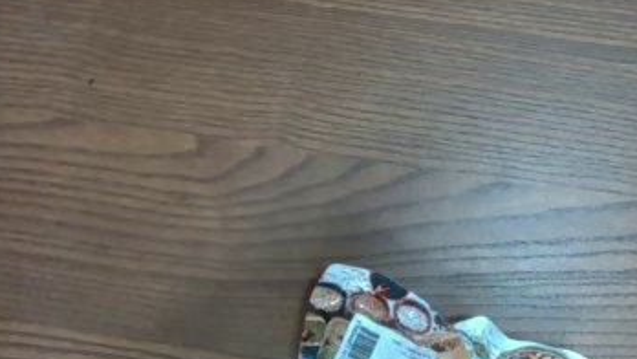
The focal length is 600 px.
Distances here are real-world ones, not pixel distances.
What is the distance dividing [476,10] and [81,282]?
284 mm

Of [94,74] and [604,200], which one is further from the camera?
[94,74]

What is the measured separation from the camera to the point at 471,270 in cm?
33.4

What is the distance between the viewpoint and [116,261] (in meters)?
0.37

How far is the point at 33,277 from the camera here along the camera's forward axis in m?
0.37

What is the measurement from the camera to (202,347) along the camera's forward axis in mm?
352

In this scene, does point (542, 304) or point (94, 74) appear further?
point (94, 74)

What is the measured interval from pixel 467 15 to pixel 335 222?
0.15m

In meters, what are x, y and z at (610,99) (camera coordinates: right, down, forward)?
(0.175, -0.049, 0.337)

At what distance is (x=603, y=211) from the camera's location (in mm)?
327

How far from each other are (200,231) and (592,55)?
25.6cm

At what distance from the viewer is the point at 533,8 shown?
1.157 ft

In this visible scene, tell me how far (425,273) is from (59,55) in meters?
0.26

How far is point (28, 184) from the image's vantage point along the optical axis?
0.38m

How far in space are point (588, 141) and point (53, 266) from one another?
32.3 cm

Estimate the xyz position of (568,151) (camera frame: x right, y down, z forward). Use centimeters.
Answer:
(14.8, -1.7, 33.6)

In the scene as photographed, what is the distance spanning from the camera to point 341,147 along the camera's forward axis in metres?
0.36

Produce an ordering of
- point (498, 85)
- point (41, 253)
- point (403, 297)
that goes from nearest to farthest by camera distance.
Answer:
point (403, 297)
point (498, 85)
point (41, 253)

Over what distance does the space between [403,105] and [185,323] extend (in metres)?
0.18

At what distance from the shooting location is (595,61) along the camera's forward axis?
1.121ft

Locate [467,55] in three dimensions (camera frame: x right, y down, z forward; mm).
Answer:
(90, -75, 355)

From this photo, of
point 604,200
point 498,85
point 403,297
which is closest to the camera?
point 403,297

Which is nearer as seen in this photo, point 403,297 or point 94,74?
point 403,297
